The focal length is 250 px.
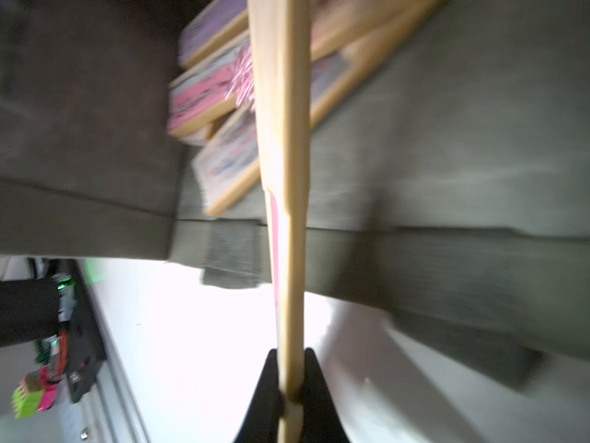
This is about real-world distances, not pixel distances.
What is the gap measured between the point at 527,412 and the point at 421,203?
7.4 cm

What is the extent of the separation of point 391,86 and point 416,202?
48 millimetres

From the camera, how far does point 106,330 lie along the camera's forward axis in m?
0.250

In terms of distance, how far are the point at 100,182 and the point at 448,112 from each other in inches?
6.81

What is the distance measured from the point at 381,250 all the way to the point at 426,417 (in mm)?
64

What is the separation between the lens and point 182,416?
179mm

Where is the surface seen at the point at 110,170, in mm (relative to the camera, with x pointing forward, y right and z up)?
(142, -107, 28)

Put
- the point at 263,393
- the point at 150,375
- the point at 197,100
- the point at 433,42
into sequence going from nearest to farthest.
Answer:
the point at 263,393 < the point at 433,42 < the point at 197,100 < the point at 150,375

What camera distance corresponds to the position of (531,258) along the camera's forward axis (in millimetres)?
78

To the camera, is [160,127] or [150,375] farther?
[150,375]

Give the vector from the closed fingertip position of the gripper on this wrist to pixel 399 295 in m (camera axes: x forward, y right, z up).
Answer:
(0.010, 0.045, 0.021)

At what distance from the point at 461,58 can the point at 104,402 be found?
362 mm

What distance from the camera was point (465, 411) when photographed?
95 millimetres

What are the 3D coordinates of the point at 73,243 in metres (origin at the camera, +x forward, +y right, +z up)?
(0.127, -0.115, -0.010)

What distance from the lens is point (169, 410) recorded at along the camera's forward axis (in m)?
0.187

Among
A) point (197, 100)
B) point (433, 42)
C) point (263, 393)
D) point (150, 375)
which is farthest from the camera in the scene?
point (150, 375)

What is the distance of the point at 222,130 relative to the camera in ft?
0.485

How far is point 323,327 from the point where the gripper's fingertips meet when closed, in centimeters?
3.6

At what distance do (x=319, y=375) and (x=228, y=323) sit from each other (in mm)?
99

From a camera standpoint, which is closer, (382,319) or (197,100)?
(382,319)

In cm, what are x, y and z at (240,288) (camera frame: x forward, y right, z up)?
(15.7, -3.4, -3.9)

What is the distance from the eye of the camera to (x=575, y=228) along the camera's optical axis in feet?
0.233

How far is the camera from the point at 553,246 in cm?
7.4

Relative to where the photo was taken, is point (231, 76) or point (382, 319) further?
point (231, 76)

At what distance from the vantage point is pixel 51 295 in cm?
26.4

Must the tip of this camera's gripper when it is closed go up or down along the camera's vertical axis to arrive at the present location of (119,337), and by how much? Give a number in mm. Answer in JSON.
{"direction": "down", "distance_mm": 54}

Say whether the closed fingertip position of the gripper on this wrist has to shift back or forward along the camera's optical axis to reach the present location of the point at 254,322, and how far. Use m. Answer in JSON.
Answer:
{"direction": "forward", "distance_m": 0.055}
